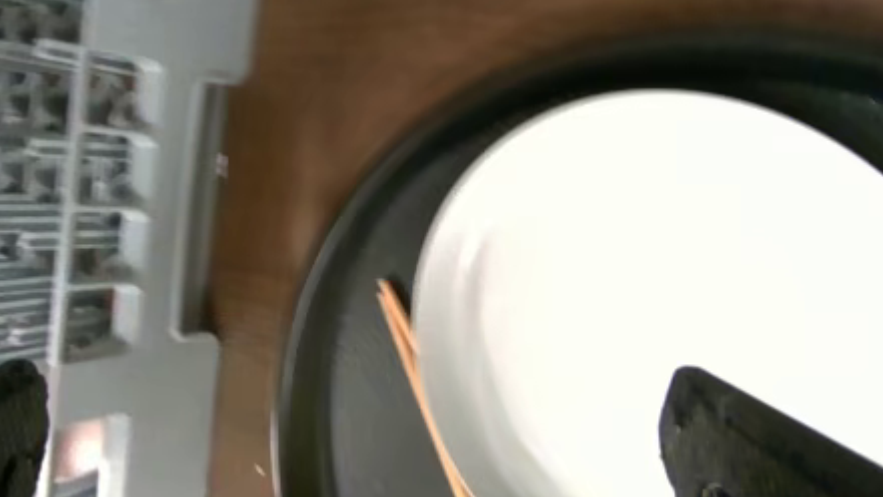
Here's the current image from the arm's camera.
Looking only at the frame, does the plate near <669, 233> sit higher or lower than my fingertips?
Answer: higher
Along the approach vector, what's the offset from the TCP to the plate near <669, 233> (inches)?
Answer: 5.3
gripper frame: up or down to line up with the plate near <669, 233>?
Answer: down
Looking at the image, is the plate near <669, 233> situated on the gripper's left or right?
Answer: right
